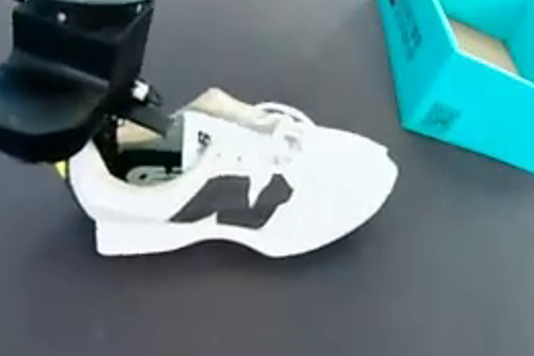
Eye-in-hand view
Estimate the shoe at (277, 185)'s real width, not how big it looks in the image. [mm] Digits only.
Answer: 120
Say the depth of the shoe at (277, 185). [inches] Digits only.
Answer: 13.5
